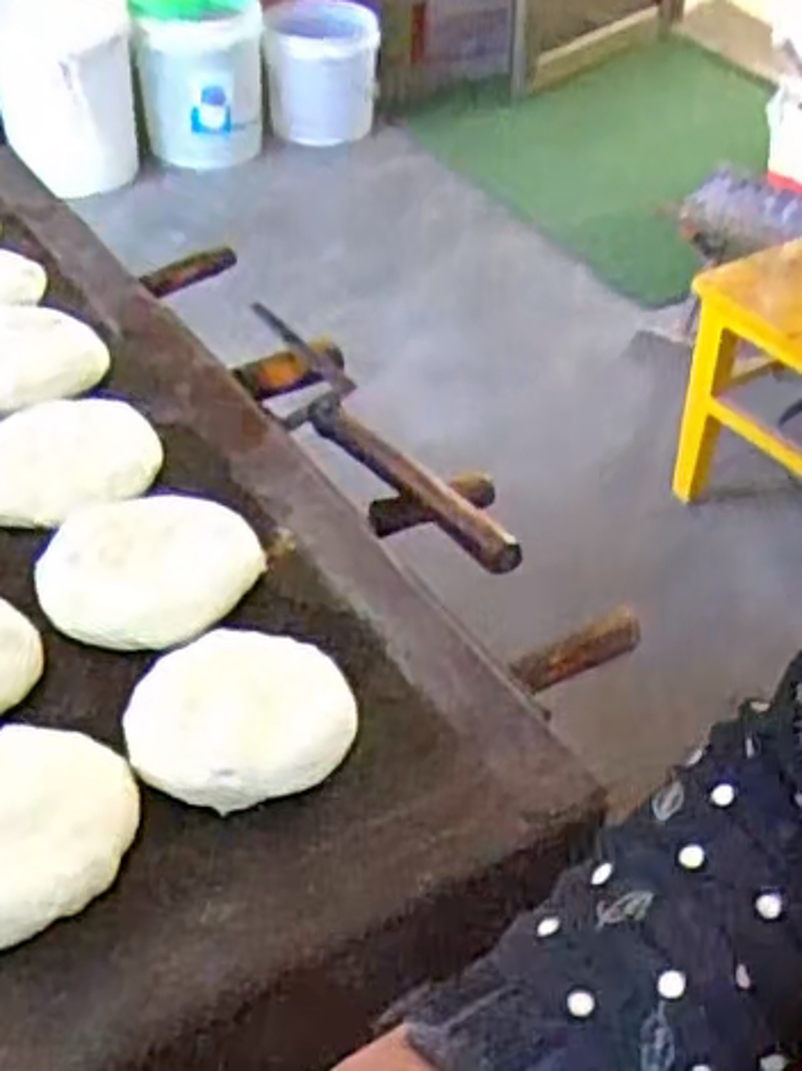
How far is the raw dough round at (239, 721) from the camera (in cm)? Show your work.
Edge pixels: (122, 721), (359, 721)
Physical size ≈ 12.4 cm
Apparent size = 359 - 122 = 237 px
Focal length ≈ 1300 px
Depth = focal length * physical size / apparent size = 1300 * 12.4 / 237 = 68.0 cm
